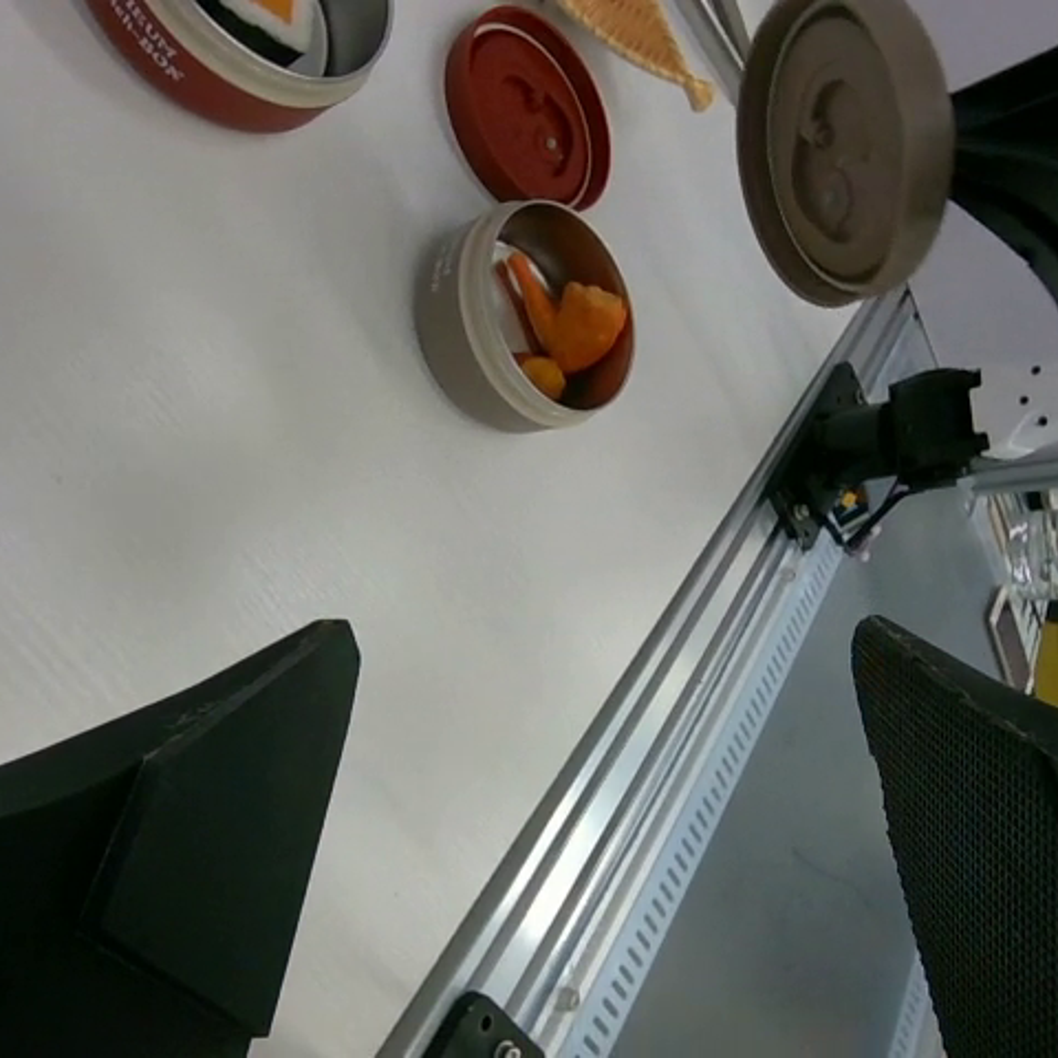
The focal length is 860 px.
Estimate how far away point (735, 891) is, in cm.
59.3
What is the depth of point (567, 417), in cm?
43.3
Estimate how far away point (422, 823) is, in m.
0.408
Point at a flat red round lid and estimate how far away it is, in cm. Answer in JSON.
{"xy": [530, 106], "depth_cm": 50.2}
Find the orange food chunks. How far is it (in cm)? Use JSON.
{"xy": [569, 329], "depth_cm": 47.0}
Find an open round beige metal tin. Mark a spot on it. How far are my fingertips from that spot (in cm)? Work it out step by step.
Where the fingertips would meet: pixel (596, 641), depth ≈ 14.9 cm
Open round beige metal tin: pixel (452, 331), depth ≈ 40.9 cm
Forward = object depth − fingertip depth = 40.9 − 14.9 = 26.0 cm
Right of the fingertips ≈ -6.6 cm
Down from the fingertips ≈ -11.4 cm
Distance = √(forward² + right² + down²) = √(26.0² + (-6.6)² + (-11.4)²) = 29.1 cm
